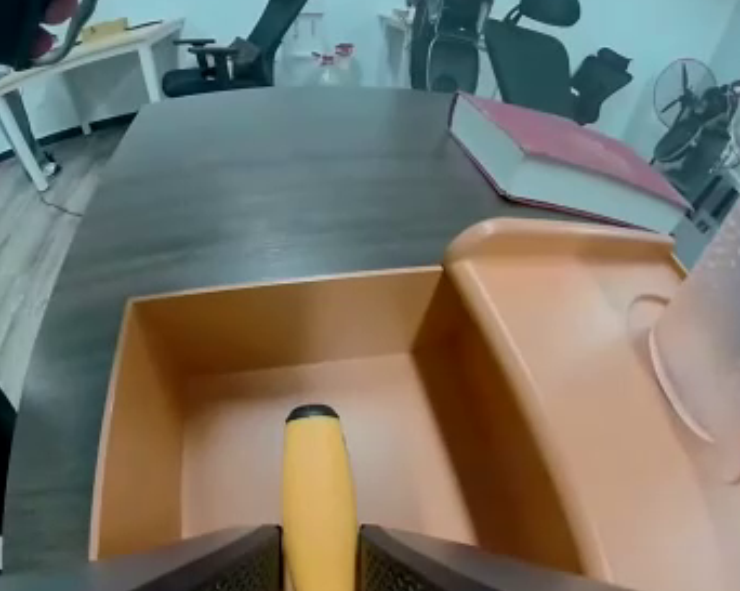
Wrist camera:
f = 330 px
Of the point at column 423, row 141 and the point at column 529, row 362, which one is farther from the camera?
Checking the point at column 529, row 362 against the point at column 423, row 141, the farther from the camera turns out to be the point at column 423, row 141.

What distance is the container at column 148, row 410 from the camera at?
The picture puts the container at column 148, row 410 at a depth of 8.7 centimeters.

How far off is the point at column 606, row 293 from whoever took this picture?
The camera sees the point at column 606, row 293 at a depth of 11.6 centimeters.

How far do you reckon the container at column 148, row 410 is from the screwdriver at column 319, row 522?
Between the container at column 148, row 410 and the screwdriver at column 319, row 522, the distance is 6.9 centimeters.

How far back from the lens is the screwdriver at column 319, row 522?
From the lens, the screwdriver at column 319, row 522 is about 8.7 centimeters away.

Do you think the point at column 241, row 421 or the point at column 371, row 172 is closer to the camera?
Of the two, the point at column 241, row 421 and the point at column 371, row 172, the one nearest the camera is the point at column 241, row 421.

